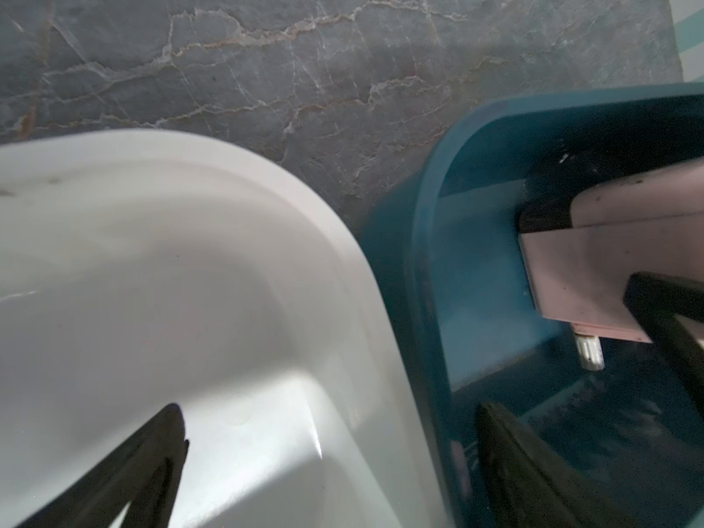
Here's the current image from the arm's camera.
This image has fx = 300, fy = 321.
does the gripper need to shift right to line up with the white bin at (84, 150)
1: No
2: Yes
1
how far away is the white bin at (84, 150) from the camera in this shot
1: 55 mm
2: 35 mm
1
